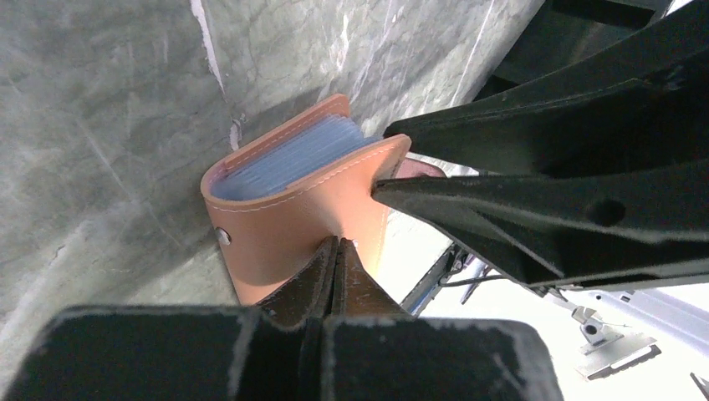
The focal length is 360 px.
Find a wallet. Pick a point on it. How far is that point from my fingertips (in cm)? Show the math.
Where the fingertips would meet: at (338, 245), depth ≈ 14.9 cm
Wallet: at (287, 190), depth ≈ 11.2 cm
Ahead = object depth - fingertip depth = 11.2 - 14.9 = -3.7 cm
Right of the fingertips ≈ -1.5 cm
Down from the fingertips ≈ -2.1 cm
Distance = √(ahead² + right² + down²) = √((-3.7)² + (-1.5)² + (-2.1)²) = 4.5 cm
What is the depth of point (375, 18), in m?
0.14
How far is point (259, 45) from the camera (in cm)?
10.7
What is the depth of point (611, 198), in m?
0.10
